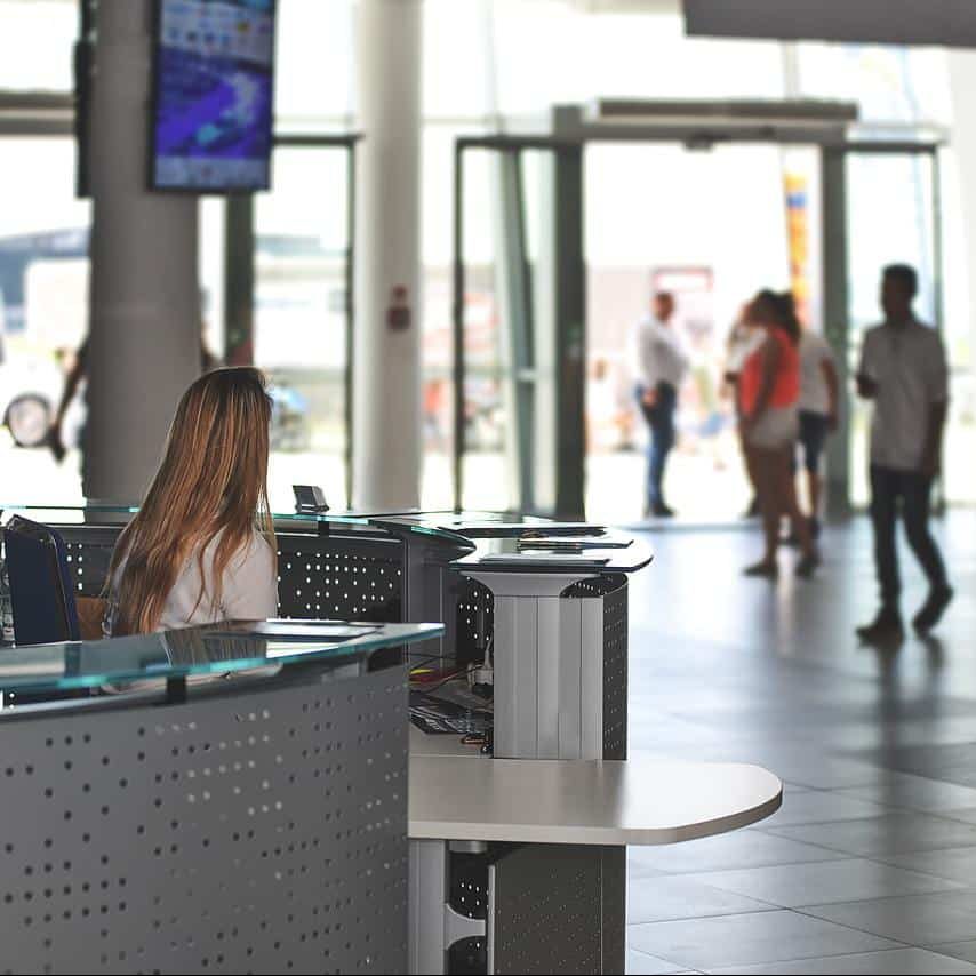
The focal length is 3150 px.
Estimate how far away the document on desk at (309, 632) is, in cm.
504.6
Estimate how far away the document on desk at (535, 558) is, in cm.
619.3
